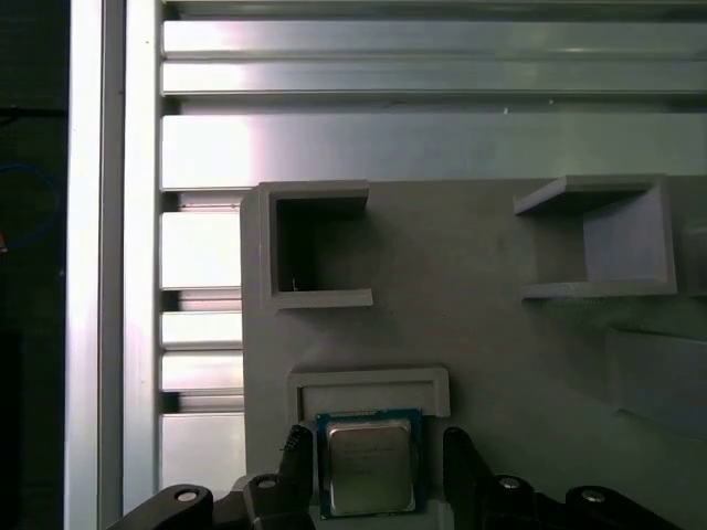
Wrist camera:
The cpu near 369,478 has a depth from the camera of 0.151m.
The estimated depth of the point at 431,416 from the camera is 0.166m.
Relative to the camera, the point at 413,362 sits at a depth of 0.168m.
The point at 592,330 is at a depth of 0.171m.
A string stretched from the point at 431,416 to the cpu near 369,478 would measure 0.033m.
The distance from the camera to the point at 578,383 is 0.169m.
